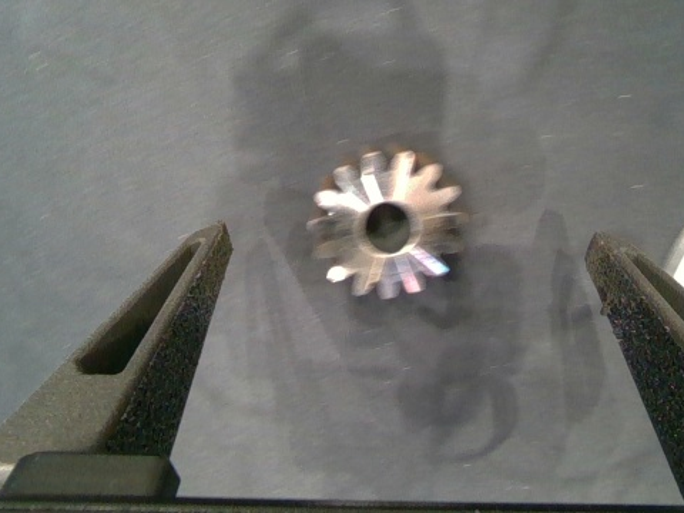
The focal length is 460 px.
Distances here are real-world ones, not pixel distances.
### Measure the straight-line distance from pixel (342, 271) to pixel (369, 359).
5.4 cm

### depth from camera for pixel (178, 345)
9.5 cm

### Point to a smaller gear.
(388, 225)

